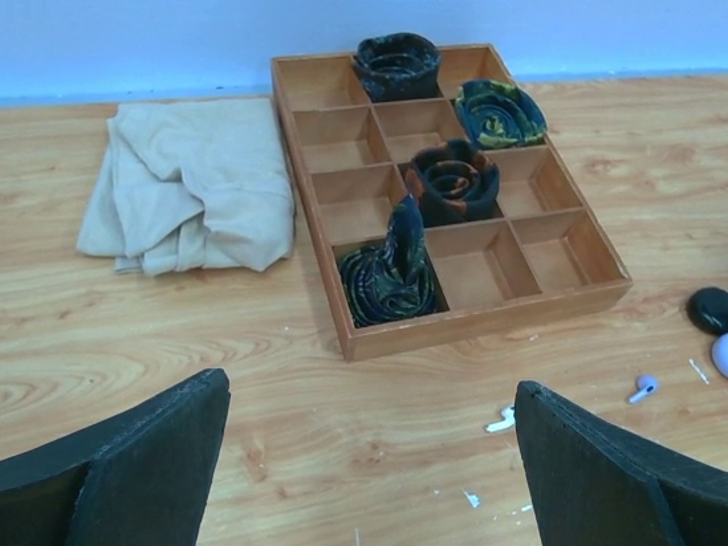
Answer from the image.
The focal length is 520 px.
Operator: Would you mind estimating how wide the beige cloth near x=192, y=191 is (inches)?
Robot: 7.1 inches
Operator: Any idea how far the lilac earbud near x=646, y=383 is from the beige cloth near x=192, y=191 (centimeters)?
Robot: 41.8 centimeters
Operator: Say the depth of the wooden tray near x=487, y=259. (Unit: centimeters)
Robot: 50.5 centimeters
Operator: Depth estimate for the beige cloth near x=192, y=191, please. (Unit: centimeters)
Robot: 41.9 centimeters
